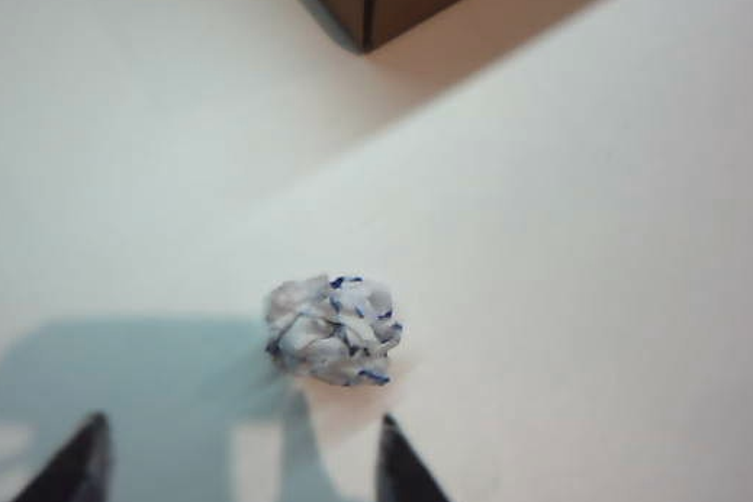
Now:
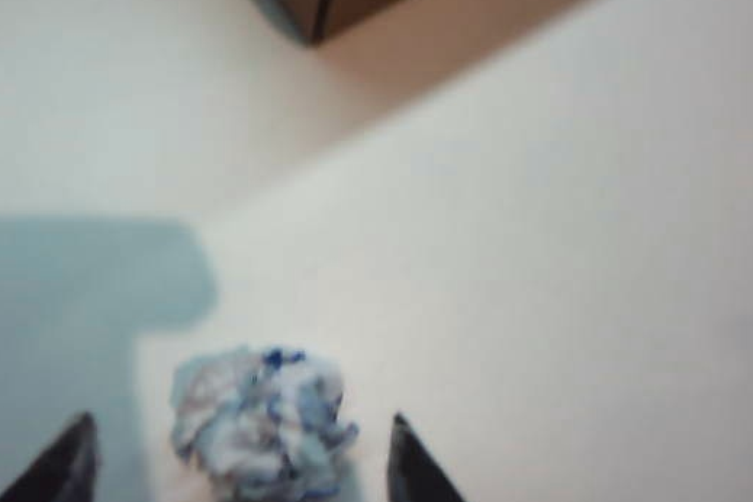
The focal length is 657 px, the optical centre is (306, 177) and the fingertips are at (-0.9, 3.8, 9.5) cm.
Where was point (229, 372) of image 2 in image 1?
[304, 290]
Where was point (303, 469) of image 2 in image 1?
[360, 348]
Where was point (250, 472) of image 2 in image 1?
[320, 349]
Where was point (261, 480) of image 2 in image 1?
[328, 356]
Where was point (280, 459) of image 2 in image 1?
[342, 341]
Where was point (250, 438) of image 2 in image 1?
[319, 324]
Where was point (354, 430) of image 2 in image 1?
[399, 328]
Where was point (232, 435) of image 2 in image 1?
[306, 323]
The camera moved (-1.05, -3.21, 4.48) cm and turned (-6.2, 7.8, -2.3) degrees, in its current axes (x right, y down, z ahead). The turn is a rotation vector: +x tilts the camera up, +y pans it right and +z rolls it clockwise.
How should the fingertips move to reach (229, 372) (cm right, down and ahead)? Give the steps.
In image 1: (304, 290)
Lens distortion: small
Without the rotation = (304, 290) rotated by (6.2, -7.8, 2.3) degrees = (211, 217)
Shift in y = 217 − 372 = -155 px
Pixels from centre = 217 − 177 = 40 px
Depth = (focal length × move down − pixels from centre × move ahead) / shift = (657 × (-3.21) − 40 × 4.48) / (-155) = (-2108.97 − 179.2) / (-155) = -2288.17 / (-155) = 14.8 cm
Right of the camera = (x − centre x) × depth / focal length = (229 − 306) × 14.8 / 657 = -1.7 cm
Down from the camera = (y − centre y) × depth / focal length = (372 − 177) × 14.8 / 657 = 4.4 cm
Offset = (right, down, depth) − fingertips = (-1.7, 4.4, 14.8) − (-0.9, 3.8, 9.5) = (-0.8, 0.6, 5.3) cm
Between the fingers? no
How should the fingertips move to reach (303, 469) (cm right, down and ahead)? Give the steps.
In image 1: (360, 348)
Lens distortion: small
Without the rotation = (360, 348) rotated by (6.2, -7.8, 2.3) degrees = (265, 274)
Shift in y = 274 − 469 = -195 px
Pixels from centre = 274 − 177 = 97 px
Depth = (focal length × move down − pixels from centre × move ahead) / shift = (657 × (-3.21) − 97 × 4.48) / (-195) = (-2108.97 − 434.56) / (-195) = -2543.53 / (-195) = 13.0 cm
Right of the camera = (x − centre x) × depth / focal length = (303 − 306) × 13.0 / 657 = -0.1 cm
Down from the camera = (y − centre y) × depth / focal length = (469 − 177) × 13.0 / 657 = 5.8 cm
Offset = (right, down, depth) − fingertips = (-0.1, 5.8, 13.0) − (-0.9, 3.8, 9.5) = (0.8, 2.0, 3.5) cm
Between the fingers? no
